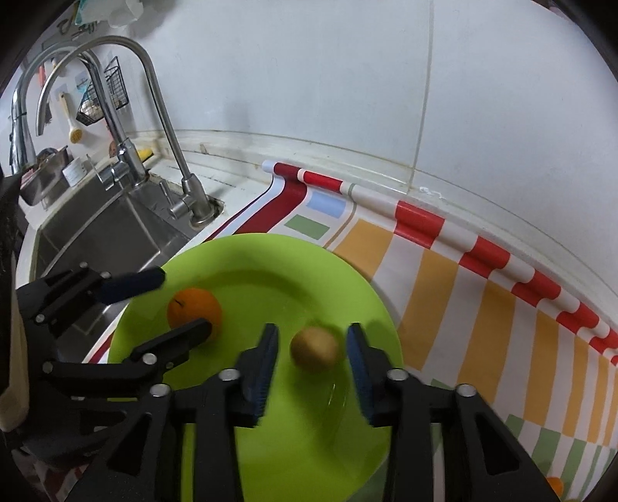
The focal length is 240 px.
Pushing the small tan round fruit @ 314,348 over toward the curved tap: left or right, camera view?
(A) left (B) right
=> A
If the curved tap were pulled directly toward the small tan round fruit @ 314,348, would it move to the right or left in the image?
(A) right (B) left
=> A
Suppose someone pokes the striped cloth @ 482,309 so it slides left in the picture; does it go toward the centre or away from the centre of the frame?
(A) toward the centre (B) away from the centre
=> A
